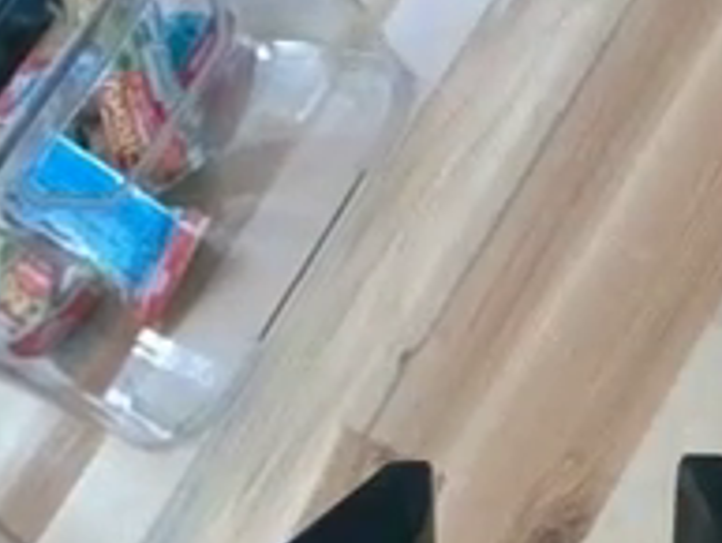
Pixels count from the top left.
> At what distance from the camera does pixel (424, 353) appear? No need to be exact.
324 mm
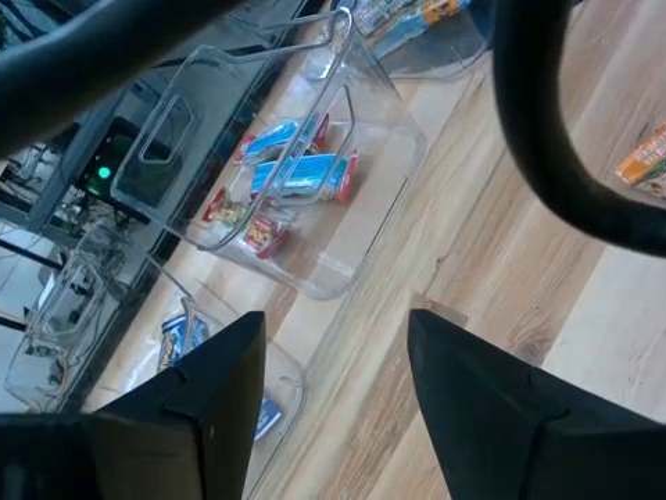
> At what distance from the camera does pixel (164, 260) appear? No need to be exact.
509 mm
